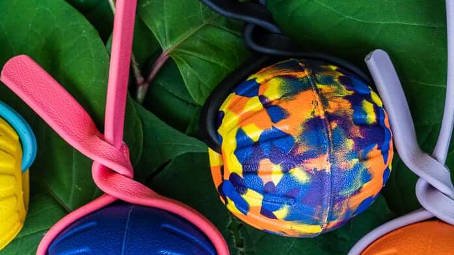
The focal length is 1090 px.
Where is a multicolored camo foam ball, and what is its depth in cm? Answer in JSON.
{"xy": [300, 148], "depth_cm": 40.4}
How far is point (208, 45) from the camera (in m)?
0.469
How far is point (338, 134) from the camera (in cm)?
40.8
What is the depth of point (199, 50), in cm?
46.9
